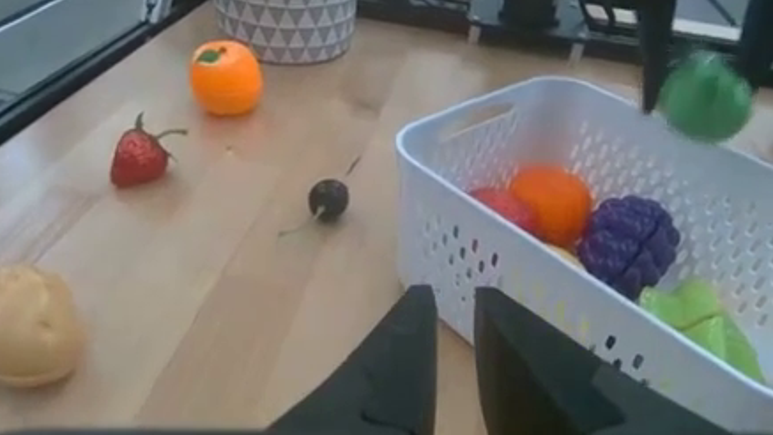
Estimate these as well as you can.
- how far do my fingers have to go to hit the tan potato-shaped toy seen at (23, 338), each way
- 156 millimeters left, 66 millimeters down, 100 millimeters forward
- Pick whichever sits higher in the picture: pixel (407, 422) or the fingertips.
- the fingertips
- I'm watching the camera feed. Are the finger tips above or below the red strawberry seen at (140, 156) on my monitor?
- below
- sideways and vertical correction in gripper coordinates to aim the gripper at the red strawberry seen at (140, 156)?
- 162 millimeters left, 27 millimeters down
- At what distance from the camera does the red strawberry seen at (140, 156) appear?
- 347 millimeters
